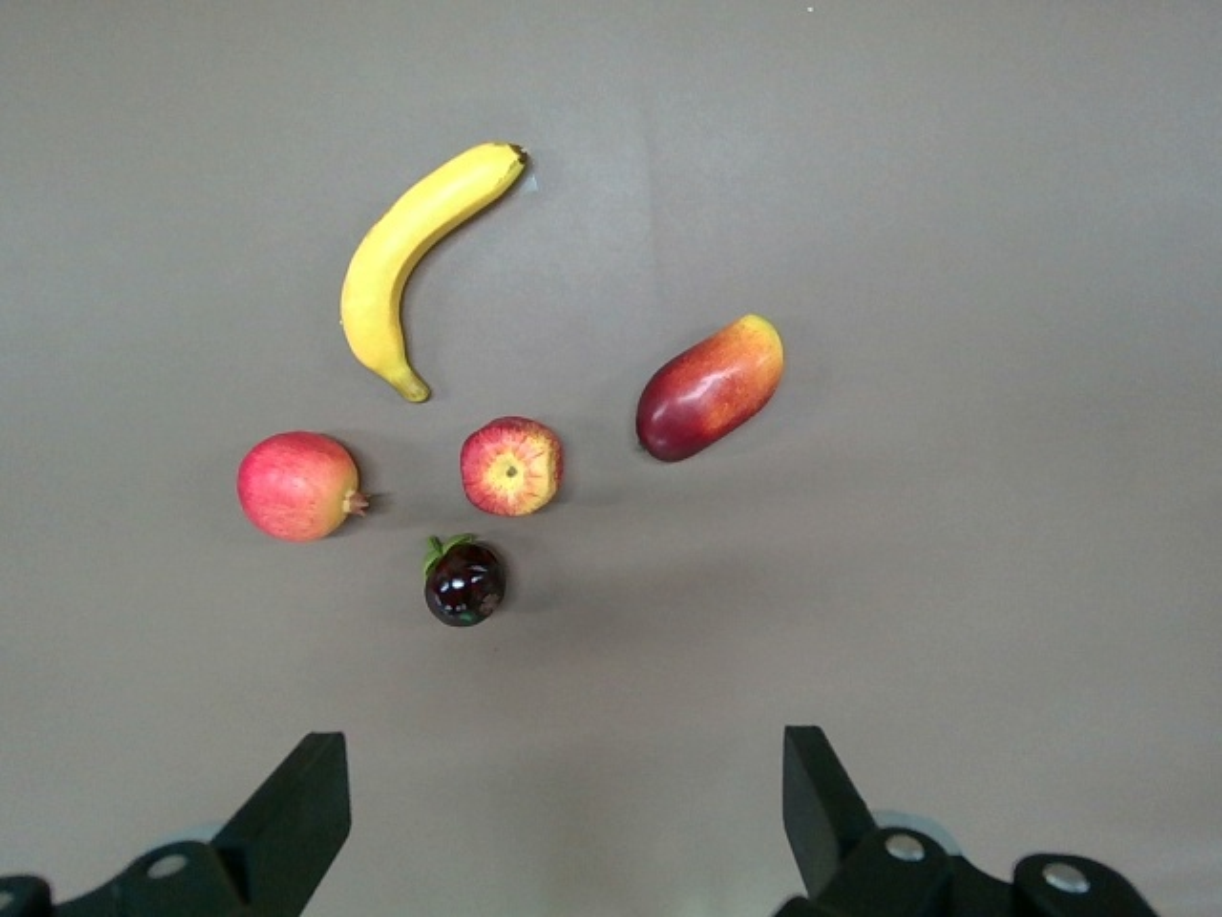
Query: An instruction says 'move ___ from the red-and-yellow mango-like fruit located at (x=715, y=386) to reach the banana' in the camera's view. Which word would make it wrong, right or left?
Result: Right
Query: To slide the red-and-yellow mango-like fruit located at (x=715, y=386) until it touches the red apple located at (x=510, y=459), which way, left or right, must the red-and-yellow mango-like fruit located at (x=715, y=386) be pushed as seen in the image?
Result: Left
